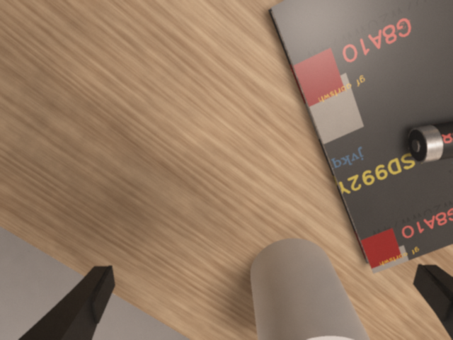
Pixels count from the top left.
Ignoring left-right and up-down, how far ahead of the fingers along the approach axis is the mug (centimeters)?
9.0
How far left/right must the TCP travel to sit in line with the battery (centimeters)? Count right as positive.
+12.8
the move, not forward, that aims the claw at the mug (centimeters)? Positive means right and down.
(+4.0, +9.3)
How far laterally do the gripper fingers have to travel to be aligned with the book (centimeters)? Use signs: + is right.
+9.7
